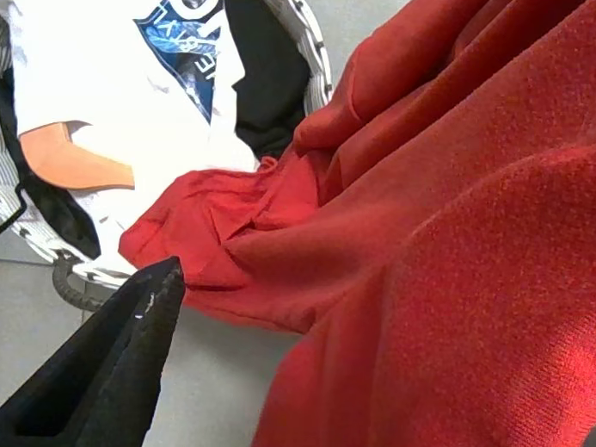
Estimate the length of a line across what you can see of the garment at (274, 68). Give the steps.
Physical size ≈ 6.7 cm
Opposite edges: (245, 71), (308, 66)
Apparent size = √((308 - 245)² + (71 - 66)²) = 63 px
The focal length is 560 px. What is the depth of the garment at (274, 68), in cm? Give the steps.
Distance from the camera = focal length · physical size / apparent size = 560 · 6.7 / 63 = 59.6 cm
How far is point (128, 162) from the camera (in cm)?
56.0
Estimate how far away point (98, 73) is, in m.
0.54
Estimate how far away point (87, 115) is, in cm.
54.8
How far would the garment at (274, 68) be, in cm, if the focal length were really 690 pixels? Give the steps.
Distance from the camera = focal length · physical size / apparent size = 690 · 6.7 / 63 = 73.4 cm
